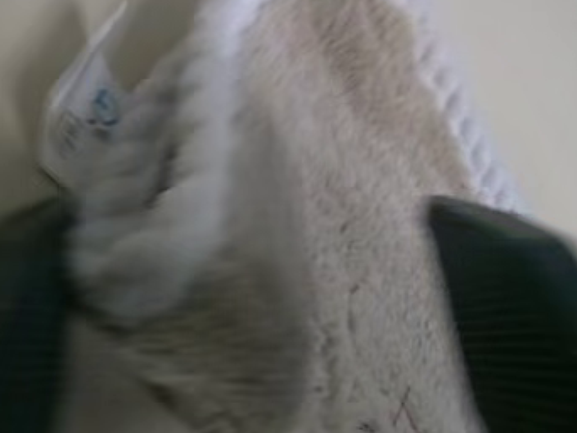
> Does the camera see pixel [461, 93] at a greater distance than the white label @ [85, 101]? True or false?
true
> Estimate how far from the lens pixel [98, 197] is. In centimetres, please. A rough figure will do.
9cm
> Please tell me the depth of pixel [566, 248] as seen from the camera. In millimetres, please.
87mm
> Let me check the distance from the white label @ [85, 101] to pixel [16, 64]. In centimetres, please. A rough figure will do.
1cm
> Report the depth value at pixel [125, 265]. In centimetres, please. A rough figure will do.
8cm
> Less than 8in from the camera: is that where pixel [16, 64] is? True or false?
true
